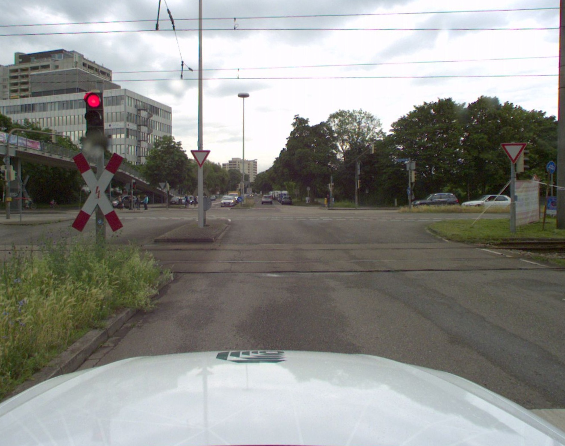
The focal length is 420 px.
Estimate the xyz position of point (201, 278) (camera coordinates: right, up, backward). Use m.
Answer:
(-1.50, -0.99, -7.57)

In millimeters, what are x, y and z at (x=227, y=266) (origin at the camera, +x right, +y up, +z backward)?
(-1222, -906, -9003)

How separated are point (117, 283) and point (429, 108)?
5541cm

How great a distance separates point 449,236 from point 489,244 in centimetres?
153

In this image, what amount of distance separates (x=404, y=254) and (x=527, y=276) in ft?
10.3

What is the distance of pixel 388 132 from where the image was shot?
5923cm

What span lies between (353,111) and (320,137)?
6538 mm

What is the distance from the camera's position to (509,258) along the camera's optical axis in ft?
34.0

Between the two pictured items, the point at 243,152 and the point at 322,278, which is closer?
the point at 322,278

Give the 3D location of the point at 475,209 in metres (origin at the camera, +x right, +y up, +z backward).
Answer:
(14.16, 1.11, -32.32)

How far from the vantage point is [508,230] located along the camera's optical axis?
1633 cm

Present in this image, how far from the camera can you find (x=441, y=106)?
55.7 metres

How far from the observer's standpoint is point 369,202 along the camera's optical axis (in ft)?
207

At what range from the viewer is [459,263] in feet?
31.6

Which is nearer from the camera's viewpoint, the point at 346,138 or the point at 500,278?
the point at 500,278

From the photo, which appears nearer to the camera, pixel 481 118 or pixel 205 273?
pixel 205 273

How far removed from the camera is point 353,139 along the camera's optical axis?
64.5 metres

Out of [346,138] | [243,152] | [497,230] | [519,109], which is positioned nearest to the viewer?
[497,230]

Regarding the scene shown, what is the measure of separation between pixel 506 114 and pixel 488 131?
3.36 metres

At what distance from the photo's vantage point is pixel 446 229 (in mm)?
16672

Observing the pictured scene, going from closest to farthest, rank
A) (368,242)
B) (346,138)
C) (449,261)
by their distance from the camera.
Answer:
(449,261) → (368,242) → (346,138)

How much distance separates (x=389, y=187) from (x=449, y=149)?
32.3 ft

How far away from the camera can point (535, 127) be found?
54.2 m
